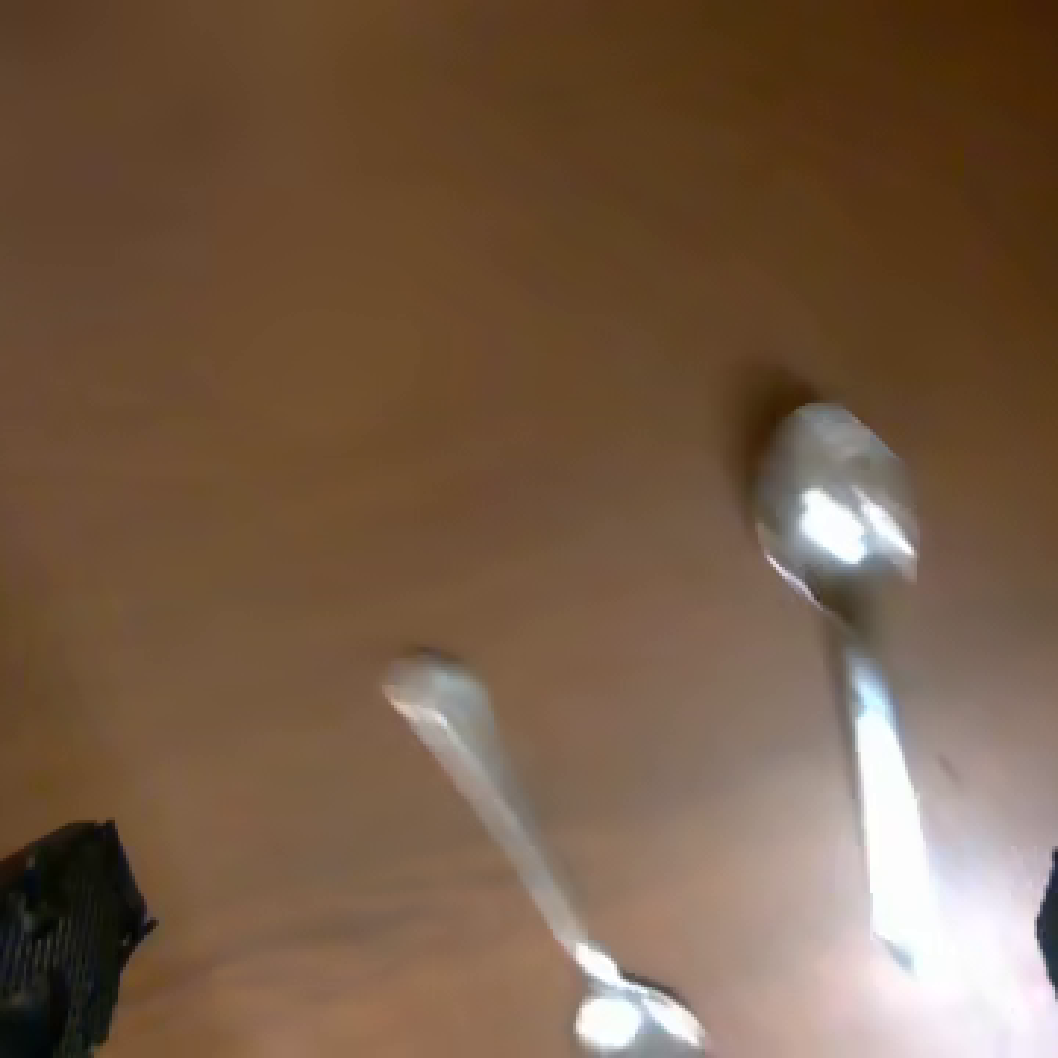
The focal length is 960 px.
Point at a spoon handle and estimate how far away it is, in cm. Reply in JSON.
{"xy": [886, 789], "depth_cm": 32.0}
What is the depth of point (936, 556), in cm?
31.4
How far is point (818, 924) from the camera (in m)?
0.322
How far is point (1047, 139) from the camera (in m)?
0.307
